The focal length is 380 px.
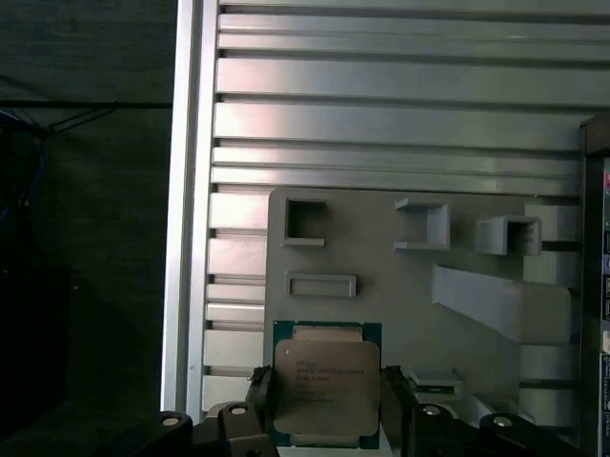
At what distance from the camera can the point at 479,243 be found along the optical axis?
0.310 m

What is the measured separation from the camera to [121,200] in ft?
3.809

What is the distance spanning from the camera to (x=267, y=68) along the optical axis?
1.083 ft

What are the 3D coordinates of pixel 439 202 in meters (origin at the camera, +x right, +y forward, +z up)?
(0.101, 0.280, 0.022)

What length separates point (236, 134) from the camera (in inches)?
12.99

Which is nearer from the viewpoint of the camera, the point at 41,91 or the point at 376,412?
the point at 376,412

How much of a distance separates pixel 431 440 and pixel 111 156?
4.183 ft

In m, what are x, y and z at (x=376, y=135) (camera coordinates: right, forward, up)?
(0.064, 0.327, 0.084)

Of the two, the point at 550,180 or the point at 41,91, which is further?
the point at 41,91

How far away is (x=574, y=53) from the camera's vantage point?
0.324m

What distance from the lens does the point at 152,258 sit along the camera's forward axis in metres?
1.150

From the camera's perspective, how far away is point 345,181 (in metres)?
0.327

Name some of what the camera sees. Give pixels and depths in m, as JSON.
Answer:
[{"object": "slatted aluminium table", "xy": [382, 125], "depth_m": 0.327}, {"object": "cpu", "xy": [327, 378], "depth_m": 0.152}, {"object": "grey holder block", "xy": [494, 300], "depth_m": 0.200}]

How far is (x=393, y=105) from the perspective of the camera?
328 mm

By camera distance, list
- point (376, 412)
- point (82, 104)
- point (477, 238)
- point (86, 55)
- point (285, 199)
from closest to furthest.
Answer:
point (376, 412) → point (285, 199) → point (477, 238) → point (82, 104) → point (86, 55)

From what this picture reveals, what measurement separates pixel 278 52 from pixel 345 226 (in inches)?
6.43

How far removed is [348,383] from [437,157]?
9.33 inches

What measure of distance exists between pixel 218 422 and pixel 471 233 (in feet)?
0.901
